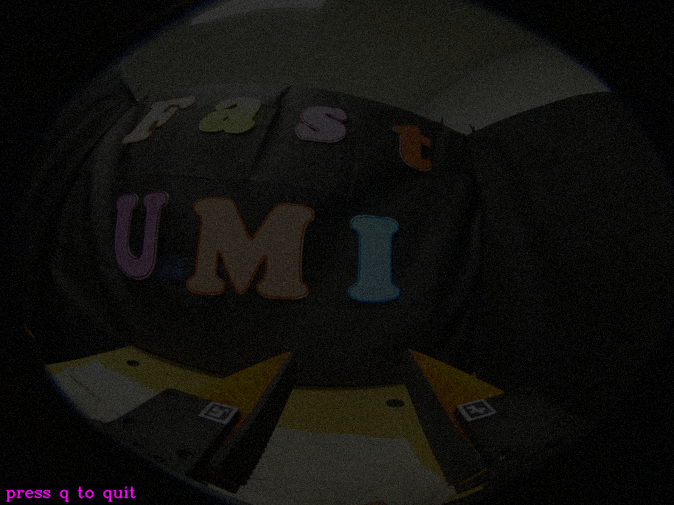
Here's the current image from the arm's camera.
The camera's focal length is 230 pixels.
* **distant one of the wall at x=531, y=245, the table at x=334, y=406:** The wall
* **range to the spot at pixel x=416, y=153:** 87 cm
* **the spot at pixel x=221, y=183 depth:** 62 cm
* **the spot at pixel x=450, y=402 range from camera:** 7 cm
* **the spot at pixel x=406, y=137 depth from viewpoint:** 88 cm
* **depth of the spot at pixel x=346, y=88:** 201 cm
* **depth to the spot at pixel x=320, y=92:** 84 cm
